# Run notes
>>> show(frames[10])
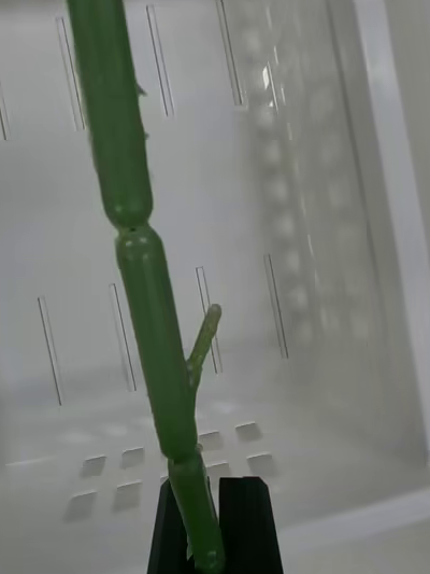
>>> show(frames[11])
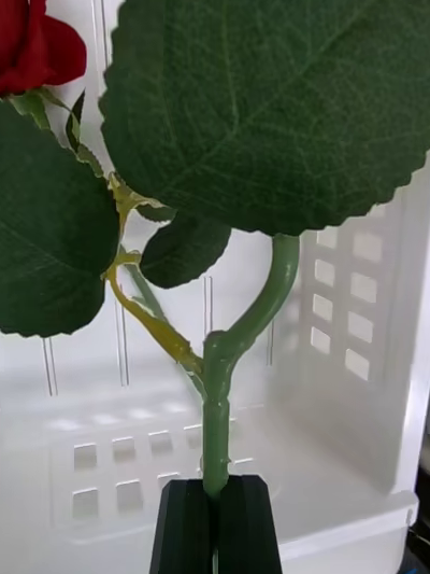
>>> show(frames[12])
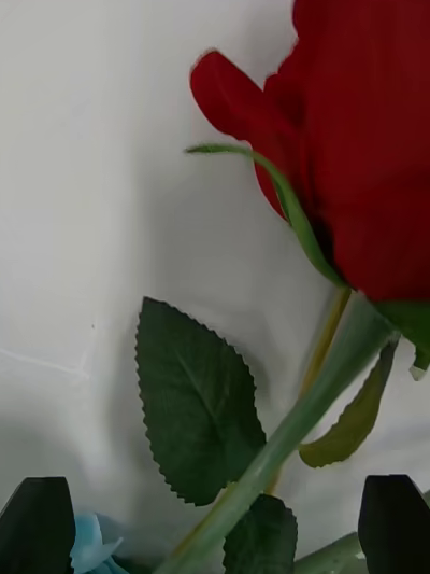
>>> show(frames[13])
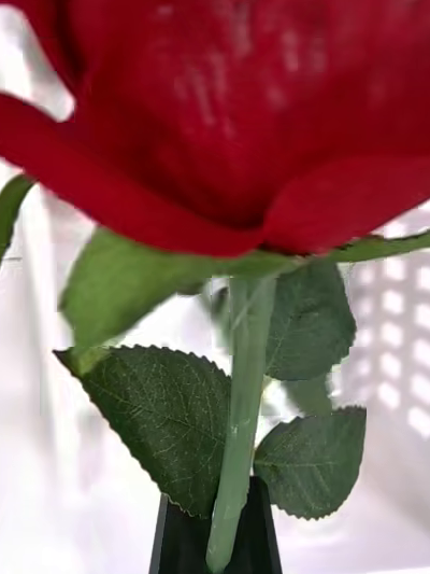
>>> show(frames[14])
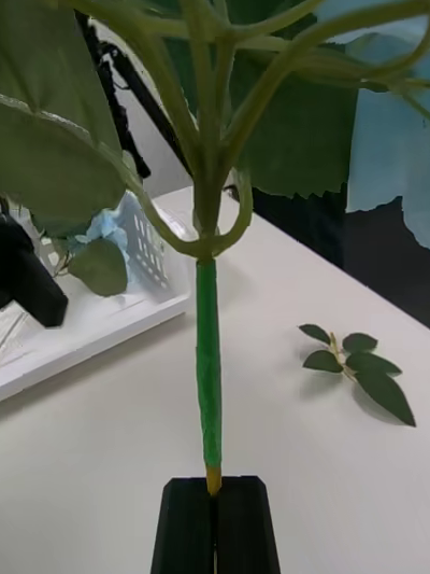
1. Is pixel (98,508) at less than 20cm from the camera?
no
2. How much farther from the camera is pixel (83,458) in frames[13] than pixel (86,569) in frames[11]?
14.5cm
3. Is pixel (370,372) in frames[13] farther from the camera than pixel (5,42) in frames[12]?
yes
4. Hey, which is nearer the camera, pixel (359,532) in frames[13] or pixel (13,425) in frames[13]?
pixel (359,532) in frames[13]
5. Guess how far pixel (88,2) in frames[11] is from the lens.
22.2cm
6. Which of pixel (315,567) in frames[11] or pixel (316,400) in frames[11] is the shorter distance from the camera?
pixel (316,400) in frames[11]
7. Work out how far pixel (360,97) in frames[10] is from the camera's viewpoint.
19.8cm
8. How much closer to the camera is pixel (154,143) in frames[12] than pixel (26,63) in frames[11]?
7.2cm
